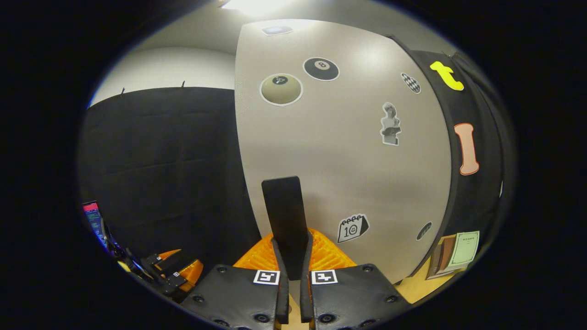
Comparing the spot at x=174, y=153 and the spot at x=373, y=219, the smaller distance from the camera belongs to the spot at x=373, y=219.
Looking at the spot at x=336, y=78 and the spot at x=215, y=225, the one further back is the spot at x=215, y=225.
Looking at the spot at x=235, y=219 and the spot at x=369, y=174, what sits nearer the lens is the spot at x=369, y=174.
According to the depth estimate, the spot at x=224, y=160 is 114.3 centimeters from the camera.
